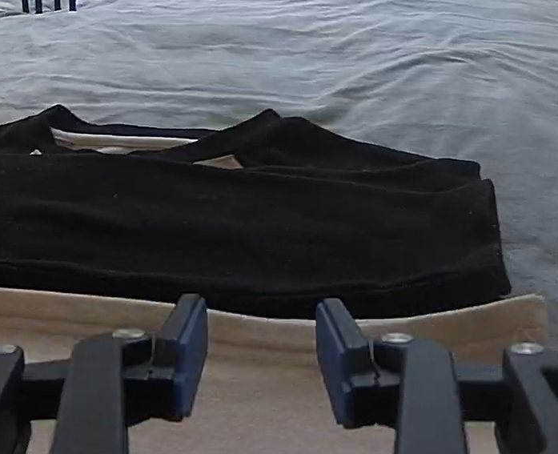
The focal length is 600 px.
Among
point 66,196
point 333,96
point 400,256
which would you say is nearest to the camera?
point 400,256

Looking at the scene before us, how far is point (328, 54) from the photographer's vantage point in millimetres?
527

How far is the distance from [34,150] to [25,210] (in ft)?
0.270

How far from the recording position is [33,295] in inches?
8.72

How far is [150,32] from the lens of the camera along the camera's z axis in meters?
0.591

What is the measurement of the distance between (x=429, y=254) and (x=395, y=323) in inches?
1.88

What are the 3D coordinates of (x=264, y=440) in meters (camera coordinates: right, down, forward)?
(-0.004, 0.070, 0.185)

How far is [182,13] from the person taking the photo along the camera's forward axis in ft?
2.210

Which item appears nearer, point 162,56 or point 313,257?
point 313,257

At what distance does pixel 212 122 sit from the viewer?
0.396m

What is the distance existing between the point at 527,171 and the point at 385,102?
12.7 centimetres

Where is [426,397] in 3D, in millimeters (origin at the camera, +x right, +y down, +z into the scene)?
(20, 24, 79)

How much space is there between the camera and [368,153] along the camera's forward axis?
1.144 ft

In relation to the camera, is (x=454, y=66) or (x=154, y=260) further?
(x=454, y=66)

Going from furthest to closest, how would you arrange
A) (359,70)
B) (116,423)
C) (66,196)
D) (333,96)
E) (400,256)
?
(359,70)
(333,96)
(66,196)
(400,256)
(116,423)

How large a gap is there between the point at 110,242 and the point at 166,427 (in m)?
0.107

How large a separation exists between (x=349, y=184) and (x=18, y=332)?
17.7cm

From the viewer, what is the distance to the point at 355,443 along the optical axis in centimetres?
18.3

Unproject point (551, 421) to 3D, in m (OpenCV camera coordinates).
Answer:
(0.034, 0.025, 0.068)

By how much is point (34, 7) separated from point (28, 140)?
0.499 metres

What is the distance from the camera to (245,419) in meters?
0.192

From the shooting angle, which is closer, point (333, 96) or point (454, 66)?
point (333, 96)

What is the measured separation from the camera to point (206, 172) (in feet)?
1.040
